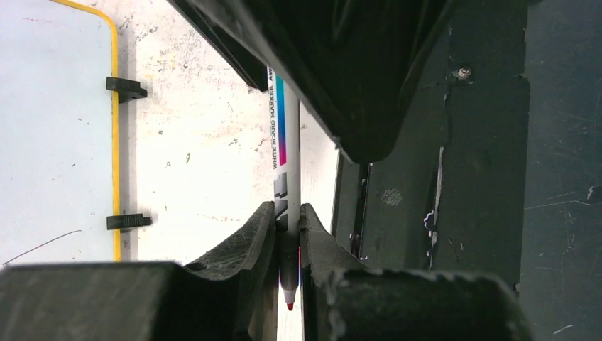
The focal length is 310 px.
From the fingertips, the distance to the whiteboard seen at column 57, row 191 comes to 24.8 centimetres.
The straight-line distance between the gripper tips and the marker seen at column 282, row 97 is 6.4 centimetres.
